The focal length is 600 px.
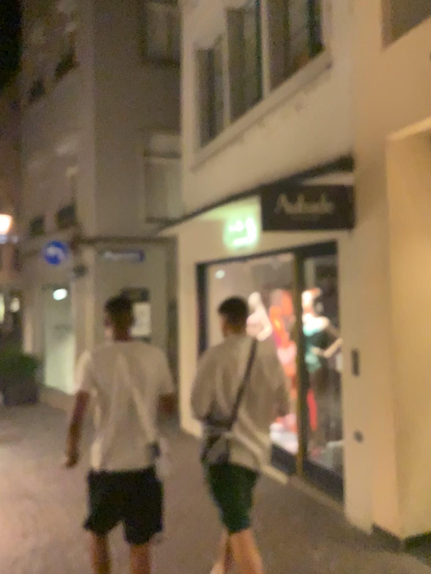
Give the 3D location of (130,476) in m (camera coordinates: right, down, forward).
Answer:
(-0.44, 0.99, 3.20)

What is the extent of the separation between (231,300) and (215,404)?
587 millimetres

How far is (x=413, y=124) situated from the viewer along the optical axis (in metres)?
3.86

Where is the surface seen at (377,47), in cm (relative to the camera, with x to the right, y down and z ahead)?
(116, -172, 421)

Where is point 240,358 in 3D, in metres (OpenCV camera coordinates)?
(0.14, 0.39, 3.30)

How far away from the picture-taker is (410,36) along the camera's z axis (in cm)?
383

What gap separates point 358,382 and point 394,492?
844 mm

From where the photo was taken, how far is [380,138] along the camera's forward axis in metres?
4.27

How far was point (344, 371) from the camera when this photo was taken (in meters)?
4.85

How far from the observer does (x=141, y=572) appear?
324 cm

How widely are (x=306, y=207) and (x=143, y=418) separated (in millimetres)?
2189

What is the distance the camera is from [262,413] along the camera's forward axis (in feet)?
11.0

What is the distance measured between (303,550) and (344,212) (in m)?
2.46

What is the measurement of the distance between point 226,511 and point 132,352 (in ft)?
3.24

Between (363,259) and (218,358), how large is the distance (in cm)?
176

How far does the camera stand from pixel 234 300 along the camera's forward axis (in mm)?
3438

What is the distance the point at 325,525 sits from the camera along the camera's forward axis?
15.3 ft

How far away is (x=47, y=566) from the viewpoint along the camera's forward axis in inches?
165
